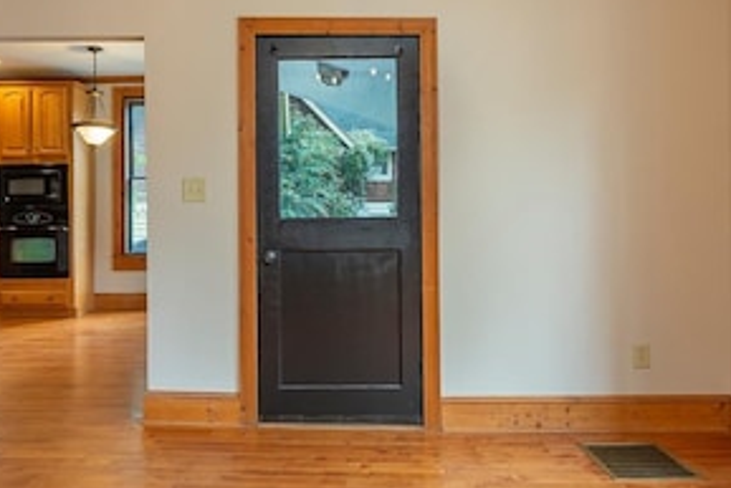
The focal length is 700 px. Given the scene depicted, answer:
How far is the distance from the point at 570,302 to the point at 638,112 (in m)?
1.00

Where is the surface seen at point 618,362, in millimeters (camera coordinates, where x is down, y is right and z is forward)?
(586, 1247, 3565)

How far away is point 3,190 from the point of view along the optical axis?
7.05 meters

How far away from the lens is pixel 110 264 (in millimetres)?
7642

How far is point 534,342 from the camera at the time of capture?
11.6 feet

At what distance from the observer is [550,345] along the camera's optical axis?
355 cm

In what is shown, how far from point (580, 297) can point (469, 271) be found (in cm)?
57

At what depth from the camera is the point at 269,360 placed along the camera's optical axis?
3511mm

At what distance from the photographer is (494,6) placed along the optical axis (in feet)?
11.4

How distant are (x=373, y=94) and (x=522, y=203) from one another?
92 centimetres

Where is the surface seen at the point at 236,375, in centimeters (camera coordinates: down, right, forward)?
(66, -66, 349)

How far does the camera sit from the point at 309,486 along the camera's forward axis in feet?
9.20

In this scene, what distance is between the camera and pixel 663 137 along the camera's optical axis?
353 centimetres

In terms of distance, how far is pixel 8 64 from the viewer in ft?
21.9

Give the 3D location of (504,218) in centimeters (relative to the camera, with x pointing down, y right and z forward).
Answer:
(-13, 68, 351)

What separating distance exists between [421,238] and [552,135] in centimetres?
83

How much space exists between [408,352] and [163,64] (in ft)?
6.22

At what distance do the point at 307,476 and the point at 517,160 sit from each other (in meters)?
1.80
